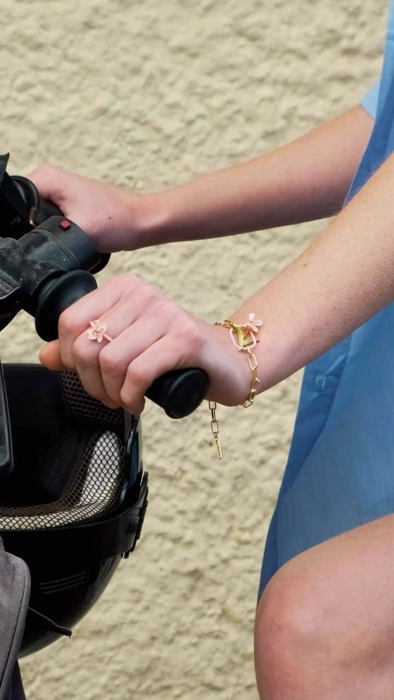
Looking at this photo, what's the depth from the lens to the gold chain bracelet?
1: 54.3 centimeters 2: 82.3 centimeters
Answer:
2: 82.3 centimeters
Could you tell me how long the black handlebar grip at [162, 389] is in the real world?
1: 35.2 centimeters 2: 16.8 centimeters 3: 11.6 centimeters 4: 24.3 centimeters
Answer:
3: 11.6 centimeters
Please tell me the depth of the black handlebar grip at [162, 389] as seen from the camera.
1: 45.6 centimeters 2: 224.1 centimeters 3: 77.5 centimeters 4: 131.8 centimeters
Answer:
3: 77.5 centimeters
